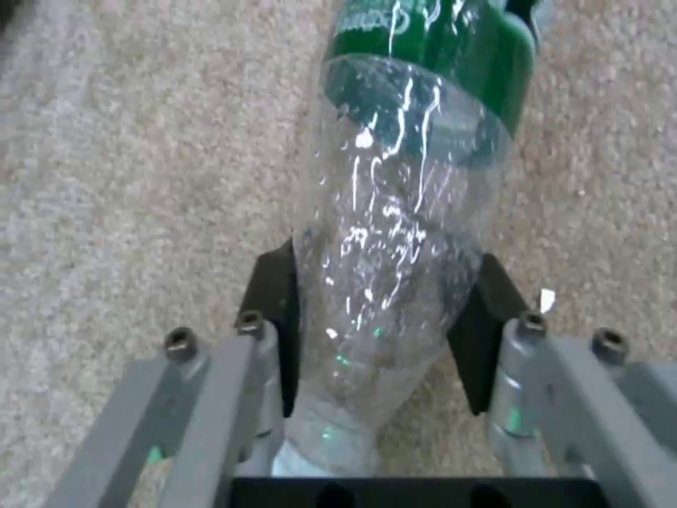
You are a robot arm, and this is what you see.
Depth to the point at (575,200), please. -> around 13 centimetres
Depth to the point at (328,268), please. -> around 9 centimetres
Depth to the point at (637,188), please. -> around 13 centimetres
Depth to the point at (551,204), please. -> around 13 centimetres
